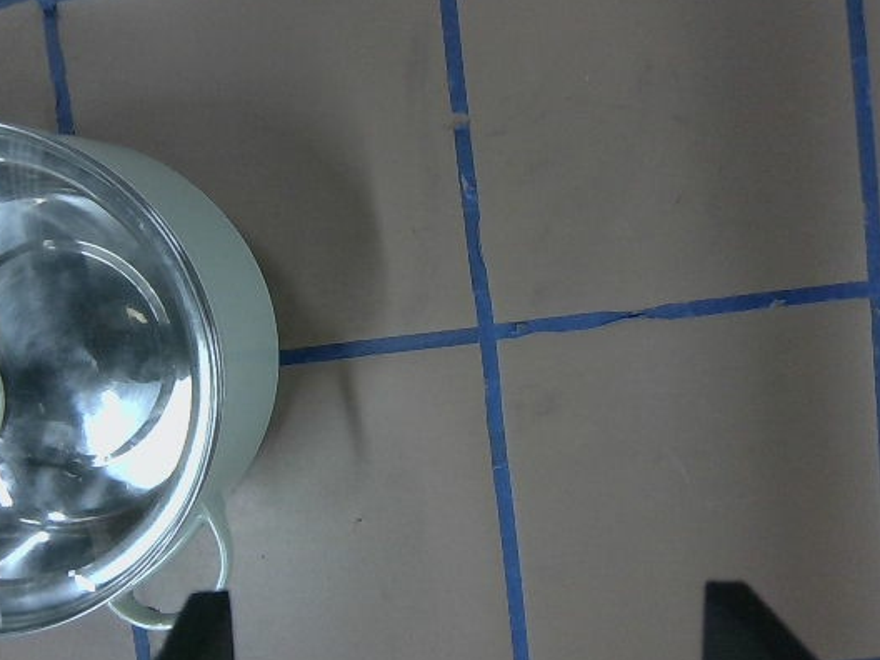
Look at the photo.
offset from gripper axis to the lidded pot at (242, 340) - left by 0.097 m, up by 0.027 m
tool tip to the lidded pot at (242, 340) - 0.261 m
